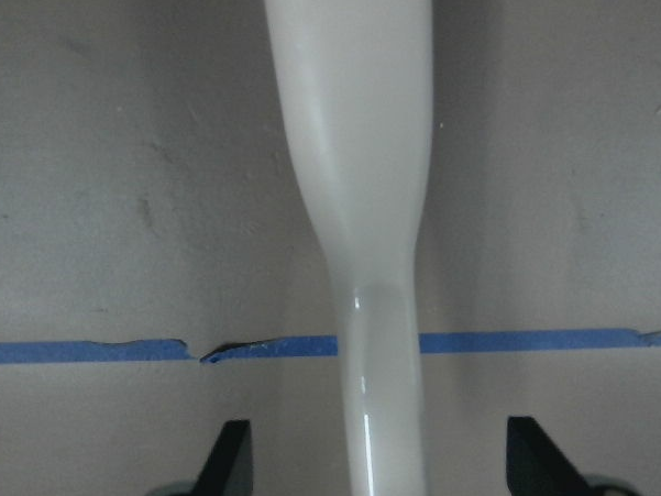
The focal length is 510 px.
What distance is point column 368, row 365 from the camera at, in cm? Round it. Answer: The camera is 14 centimeters from point column 368, row 365.
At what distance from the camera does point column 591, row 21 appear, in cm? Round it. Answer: It's roughly 17 centimeters from the lens.
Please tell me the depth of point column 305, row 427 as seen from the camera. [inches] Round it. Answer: 9 inches, roughly.
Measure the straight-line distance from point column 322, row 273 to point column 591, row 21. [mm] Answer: About 130 millimeters.
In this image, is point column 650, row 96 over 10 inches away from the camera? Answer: No
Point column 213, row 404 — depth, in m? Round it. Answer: Its depth is about 0.22 meters.
